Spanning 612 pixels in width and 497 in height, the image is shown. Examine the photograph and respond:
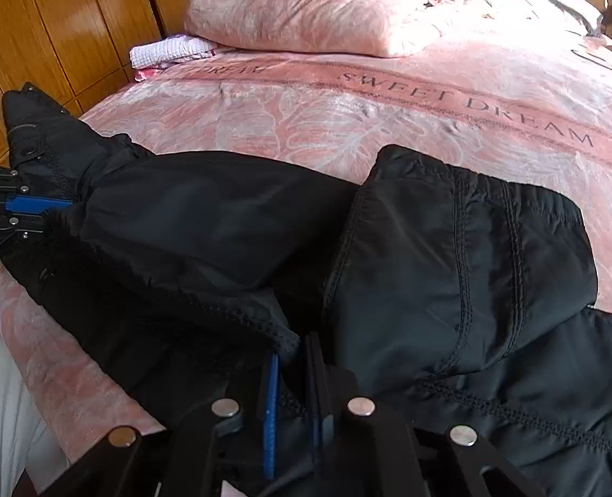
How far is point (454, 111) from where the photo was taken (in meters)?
0.386

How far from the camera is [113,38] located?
151.0cm

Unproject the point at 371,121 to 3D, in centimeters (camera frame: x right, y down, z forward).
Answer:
(8.2, -15.7, 38.4)

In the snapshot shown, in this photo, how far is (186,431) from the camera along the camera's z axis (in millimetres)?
64

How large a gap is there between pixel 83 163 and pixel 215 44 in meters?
0.709

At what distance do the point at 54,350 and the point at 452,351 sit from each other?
0.301 metres

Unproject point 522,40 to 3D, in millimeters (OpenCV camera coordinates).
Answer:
(662, -636, 693)

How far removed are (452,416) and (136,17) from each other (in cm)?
247.0

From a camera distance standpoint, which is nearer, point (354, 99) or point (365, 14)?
point (354, 99)

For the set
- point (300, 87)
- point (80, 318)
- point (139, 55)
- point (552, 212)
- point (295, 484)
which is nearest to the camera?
point (295, 484)

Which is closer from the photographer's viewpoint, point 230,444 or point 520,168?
point 230,444

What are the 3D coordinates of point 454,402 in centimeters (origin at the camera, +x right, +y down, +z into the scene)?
(8.0, 8.1, 15.0)

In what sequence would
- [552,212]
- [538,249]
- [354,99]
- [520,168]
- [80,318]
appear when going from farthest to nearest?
[354,99], [520,168], [80,318], [552,212], [538,249]

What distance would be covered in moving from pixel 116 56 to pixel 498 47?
6.766ft

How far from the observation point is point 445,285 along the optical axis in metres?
0.154

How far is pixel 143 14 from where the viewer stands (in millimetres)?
1610

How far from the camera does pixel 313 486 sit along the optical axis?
131mm

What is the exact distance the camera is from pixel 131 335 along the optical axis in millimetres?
216

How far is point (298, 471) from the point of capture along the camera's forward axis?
0.138 meters

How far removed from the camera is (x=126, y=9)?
1.494 metres

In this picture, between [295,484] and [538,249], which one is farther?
[538,249]

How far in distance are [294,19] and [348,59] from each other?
15.9 cm

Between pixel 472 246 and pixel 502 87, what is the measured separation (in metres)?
0.448
